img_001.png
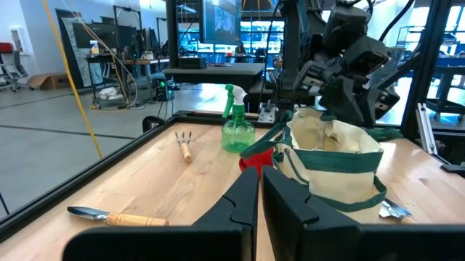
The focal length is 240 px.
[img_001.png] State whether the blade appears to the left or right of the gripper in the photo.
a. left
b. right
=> a
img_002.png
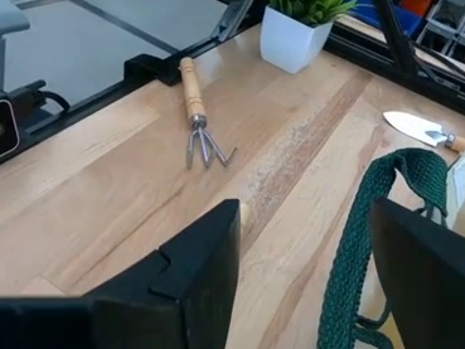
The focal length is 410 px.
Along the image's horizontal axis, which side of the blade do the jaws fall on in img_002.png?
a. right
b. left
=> b
